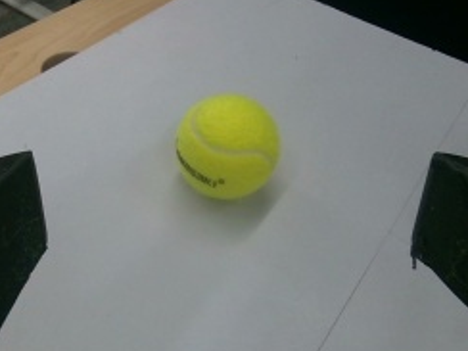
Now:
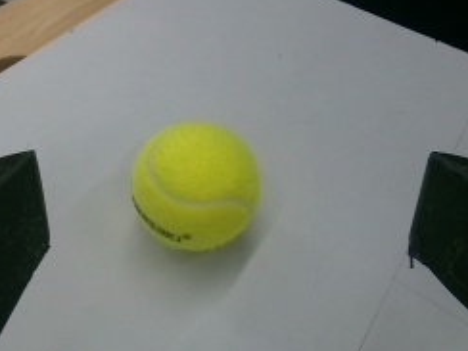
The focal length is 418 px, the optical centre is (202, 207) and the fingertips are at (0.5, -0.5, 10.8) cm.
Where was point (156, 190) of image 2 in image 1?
[198, 142]
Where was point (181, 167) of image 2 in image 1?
[219, 124]
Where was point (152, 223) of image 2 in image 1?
[193, 171]
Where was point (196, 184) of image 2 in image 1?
[231, 137]
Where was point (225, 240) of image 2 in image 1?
[251, 190]
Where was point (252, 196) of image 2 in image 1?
[274, 152]
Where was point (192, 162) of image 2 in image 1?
[228, 120]
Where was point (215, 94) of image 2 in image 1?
[241, 85]
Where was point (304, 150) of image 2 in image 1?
[316, 131]
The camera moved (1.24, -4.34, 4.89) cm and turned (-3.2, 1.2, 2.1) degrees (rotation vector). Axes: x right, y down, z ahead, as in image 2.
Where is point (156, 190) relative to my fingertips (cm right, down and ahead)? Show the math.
In image 1: (198, 142)
Lens distortion: small
Corrected for the turn = (198, 142) rotated by (3.2, -1.2, -2.1) degrees = (186, 118)
Shift in y = 118 - 190 = -72 px
Pixels from centre = 118 - 207 = -89 px
Depth = (focal length · move down - pixels from centre · move ahead) / shift = (418 · (-4.34) - (-89) · 4.89) / (-72) = (-1814.12 - (-435.21)) / (-72) = -1378.91 / (-72) = 19.2 cm
Right of the camera = (x - centre x) · depth / focal length = (156 - 202) · 19.2 / 418 = -2.1 cm
Down from the camera = (y - centre y) · depth / focal length = (190 - 207) · 19.2 / 418 = -0.8 cm
Offset = (right, down, depth) - fingertips = (-2.1, -0.8, 19.2) - (0.5, -0.5, 10.8) = (-2.6, -0.3, 8.4) cm
Between the fingers? no
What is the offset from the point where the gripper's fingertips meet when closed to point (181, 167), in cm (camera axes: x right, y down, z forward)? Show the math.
In image 1: (219, 124)
Lens distortion: small
Corrected for the turn = (219, 124) rotated by (3.2, -1.2, -2.1) degrees = (207, 99)
Shift in y = 99 - 167 = -68 px
Pixels from centre = 99 - 207 = -108 px
Depth = (focal length · move down - pixels from centre · move ahead) / shift = (418 · (-4.34) - (-108) · 4.89) / (-68) = (-1814.12 - (-528.12)) / (-68) = -1286 / (-68) = 18.9 cm
Right of the camera = (x - centre x) · depth / focal length = (181 - 202) · 18.9 / 418 = -0.9 cm
Down from the camera = (y - centre y) · depth / focal length = (167 - 207) · 18.9 / 418 = -1.8 cm
Offset = (right, down, depth) - fingertips = (-0.9, -1.8, 18.9) - (0.5, -0.5, 10.8) = (-1.4, -1.3, 8.1) cm
Between the fingers? no
